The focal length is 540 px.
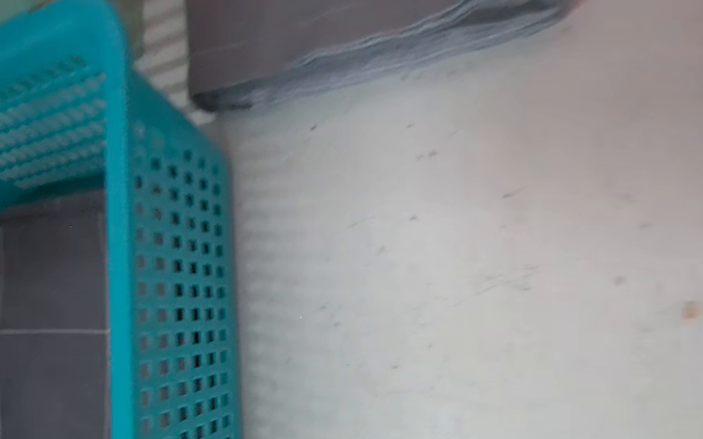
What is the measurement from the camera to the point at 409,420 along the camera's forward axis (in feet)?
0.825

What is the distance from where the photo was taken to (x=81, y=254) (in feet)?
1.130

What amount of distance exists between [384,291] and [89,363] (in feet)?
0.648

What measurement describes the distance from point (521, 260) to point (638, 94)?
0.079 meters

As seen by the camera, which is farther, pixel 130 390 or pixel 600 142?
pixel 600 142

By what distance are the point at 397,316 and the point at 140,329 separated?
0.118m

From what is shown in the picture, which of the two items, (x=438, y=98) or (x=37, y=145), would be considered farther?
(x=37, y=145)

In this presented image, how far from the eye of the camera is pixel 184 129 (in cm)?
27.8

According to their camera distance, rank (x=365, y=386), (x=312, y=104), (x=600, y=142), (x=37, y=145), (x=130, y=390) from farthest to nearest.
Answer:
(x=37, y=145) > (x=312, y=104) > (x=365, y=386) > (x=600, y=142) > (x=130, y=390)

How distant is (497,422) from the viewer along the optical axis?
23.3 centimetres

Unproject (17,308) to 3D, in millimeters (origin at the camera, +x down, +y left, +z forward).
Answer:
(59, 229, 363)

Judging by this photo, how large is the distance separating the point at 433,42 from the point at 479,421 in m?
0.168

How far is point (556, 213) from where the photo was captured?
23.4 cm

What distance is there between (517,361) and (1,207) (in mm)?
365

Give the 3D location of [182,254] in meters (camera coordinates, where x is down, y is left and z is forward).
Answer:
(0.017, 0.083, 0.262)

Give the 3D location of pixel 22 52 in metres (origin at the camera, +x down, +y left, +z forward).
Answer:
(-0.074, 0.159, 0.266)

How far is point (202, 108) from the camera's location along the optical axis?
0.324 m

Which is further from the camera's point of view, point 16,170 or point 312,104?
point 16,170

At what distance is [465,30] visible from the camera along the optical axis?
10.06 inches

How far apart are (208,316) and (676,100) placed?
23.4 cm

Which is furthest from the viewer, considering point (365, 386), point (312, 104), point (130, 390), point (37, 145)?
point (37, 145)

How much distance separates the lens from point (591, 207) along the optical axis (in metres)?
0.228

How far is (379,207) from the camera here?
274 millimetres
